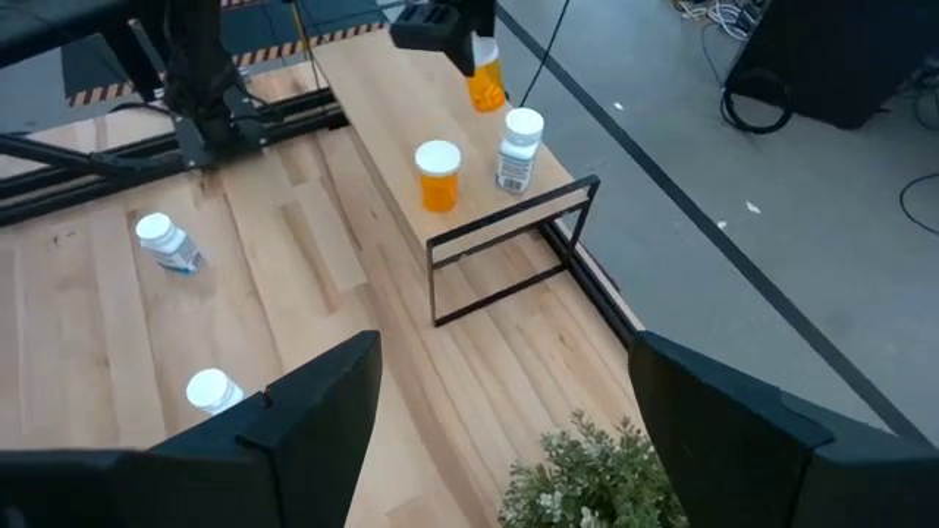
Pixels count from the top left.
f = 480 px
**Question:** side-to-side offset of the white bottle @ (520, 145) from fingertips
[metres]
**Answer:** Approximately 0.044 metres right.

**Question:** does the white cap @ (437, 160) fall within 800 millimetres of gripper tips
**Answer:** Yep

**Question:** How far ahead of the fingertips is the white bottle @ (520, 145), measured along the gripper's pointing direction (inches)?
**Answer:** Looks like 15.8 inches.

